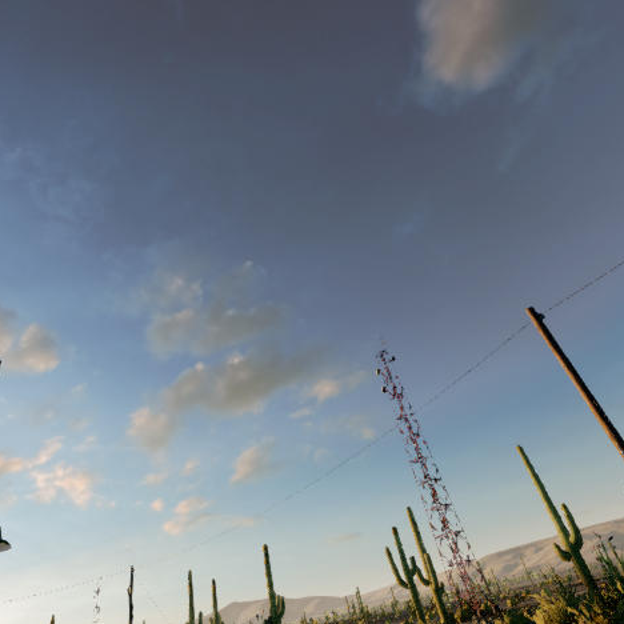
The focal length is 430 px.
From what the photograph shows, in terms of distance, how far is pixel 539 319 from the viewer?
37.4 ft

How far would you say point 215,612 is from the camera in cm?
4980

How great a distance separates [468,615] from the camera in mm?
70666

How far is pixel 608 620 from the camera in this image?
9299mm

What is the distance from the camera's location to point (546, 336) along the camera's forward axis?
11.1 metres
